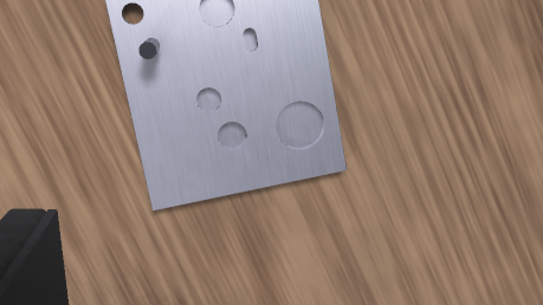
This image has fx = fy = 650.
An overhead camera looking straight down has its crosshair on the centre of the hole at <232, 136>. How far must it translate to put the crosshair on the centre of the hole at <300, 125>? 4.7cm
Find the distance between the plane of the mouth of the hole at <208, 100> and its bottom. 0.8cm
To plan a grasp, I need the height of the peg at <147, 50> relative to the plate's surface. 3.9cm
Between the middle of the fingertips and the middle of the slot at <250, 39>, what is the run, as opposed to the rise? 2.0cm
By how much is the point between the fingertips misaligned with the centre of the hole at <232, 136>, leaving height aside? 5.5cm
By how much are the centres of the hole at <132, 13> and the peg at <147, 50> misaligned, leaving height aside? 2.4cm
